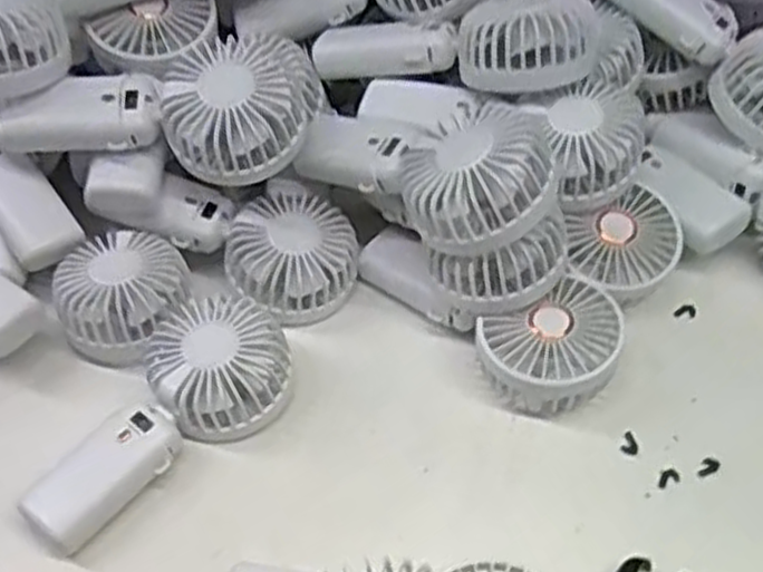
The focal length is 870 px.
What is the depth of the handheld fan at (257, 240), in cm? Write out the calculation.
Endpoints: (93, 157), (343, 306)
Physical size ~ 18.9 cm
Size in pixels = sqrt((343 - 93)**2 + (306 - 157)**2) = 291 px
Depth = focal length * physical size / size in pixels = 870 * 18.9 / 291 = 56.5 cm
